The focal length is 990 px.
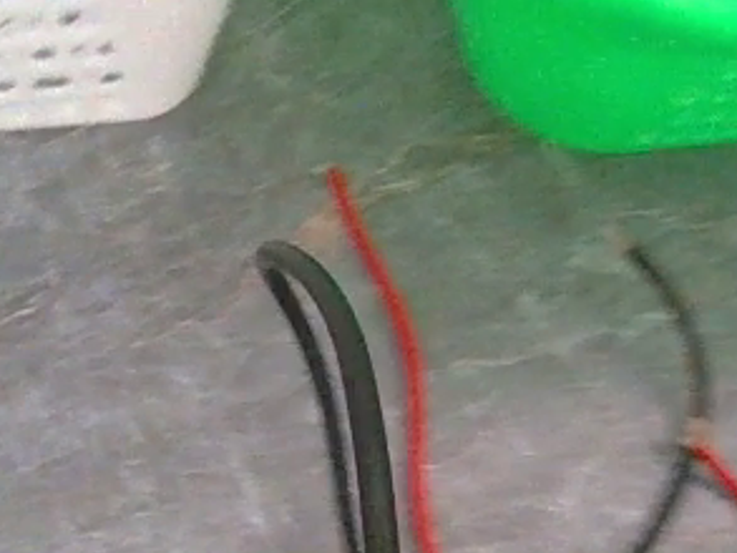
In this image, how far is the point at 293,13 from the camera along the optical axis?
0.865 ft

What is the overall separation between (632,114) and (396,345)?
74mm

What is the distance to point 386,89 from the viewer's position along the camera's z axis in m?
0.256

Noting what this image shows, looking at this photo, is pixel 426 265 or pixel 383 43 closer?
pixel 426 265

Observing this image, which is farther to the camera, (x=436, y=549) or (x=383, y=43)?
(x=383, y=43)

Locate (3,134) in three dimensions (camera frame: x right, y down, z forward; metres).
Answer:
(-0.087, -0.034, 0.241)

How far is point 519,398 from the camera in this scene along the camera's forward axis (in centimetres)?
22.4

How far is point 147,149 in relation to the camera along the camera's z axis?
24.3 cm

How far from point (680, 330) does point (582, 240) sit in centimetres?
3.2

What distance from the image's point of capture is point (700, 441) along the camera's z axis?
22.3 cm

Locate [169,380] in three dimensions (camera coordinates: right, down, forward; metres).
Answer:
(-0.044, 0.023, 0.219)

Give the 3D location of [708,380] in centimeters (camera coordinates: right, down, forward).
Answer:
(8.0, 2.5, 23.0)

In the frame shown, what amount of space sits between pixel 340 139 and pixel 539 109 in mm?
49

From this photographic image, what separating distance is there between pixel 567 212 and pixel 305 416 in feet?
0.273

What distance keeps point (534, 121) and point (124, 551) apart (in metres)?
0.136

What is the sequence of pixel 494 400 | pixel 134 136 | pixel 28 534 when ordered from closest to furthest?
pixel 28 534, pixel 494 400, pixel 134 136

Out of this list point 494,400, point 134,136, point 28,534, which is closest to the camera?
point 28,534

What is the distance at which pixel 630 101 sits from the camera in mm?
213

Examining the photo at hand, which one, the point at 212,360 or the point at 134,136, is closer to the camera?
the point at 212,360

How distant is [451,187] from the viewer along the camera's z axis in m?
0.245

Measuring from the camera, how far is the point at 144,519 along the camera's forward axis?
0.675ft

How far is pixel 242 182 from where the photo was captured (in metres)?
0.241

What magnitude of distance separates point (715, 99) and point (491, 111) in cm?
6.2
